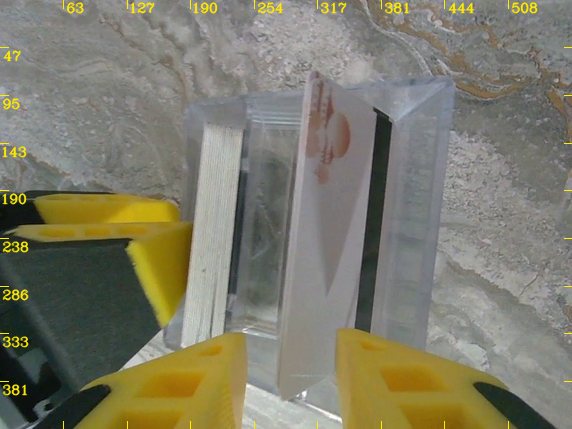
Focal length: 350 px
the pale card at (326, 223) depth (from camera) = 102 mm.
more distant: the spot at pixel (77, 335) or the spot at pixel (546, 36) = The spot at pixel (546, 36).
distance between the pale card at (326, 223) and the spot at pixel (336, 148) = 22 mm.
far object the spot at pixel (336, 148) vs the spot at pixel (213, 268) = The spot at pixel (213, 268).
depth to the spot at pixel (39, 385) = 120 mm.
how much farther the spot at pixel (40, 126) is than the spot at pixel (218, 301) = 113 mm.
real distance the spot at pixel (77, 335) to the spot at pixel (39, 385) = 29 mm.
